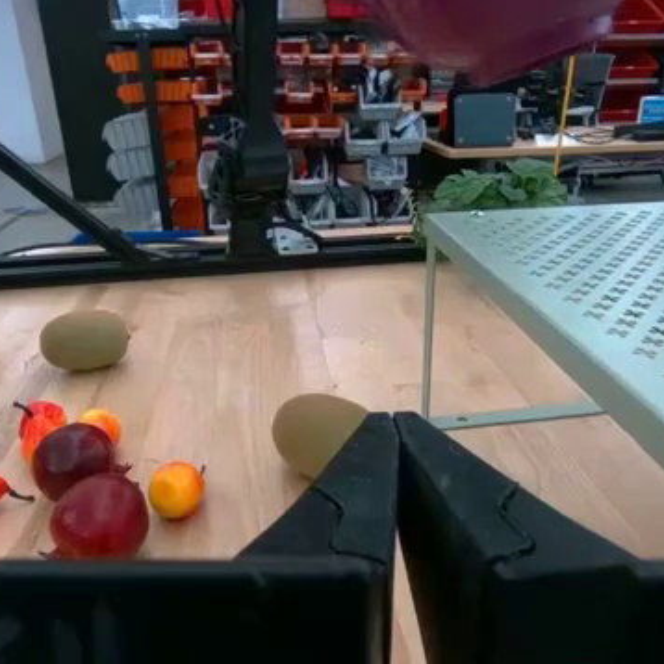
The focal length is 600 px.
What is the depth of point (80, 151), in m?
3.550
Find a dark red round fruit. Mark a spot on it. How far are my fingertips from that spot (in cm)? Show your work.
Where the fingertips would meet: at (388, 435), depth ≈ 10.9 cm
Dark red round fruit: at (99, 512), depth ≈ 29.4 cm
Forward = object depth - fingertip depth = 29.4 - 10.9 = 18.5 cm
Right of the fingertips ≈ -12.4 cm
Down from the fingertips ≈ 7.0 cm
Straight-line distance = sqrt(forward^2 + right^2 + down^2) = sqrt(18.5^2 + (-12.4)^2 + 7.0^2) = 23.3 cm
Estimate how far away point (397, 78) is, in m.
2.217
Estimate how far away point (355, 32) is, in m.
2.132
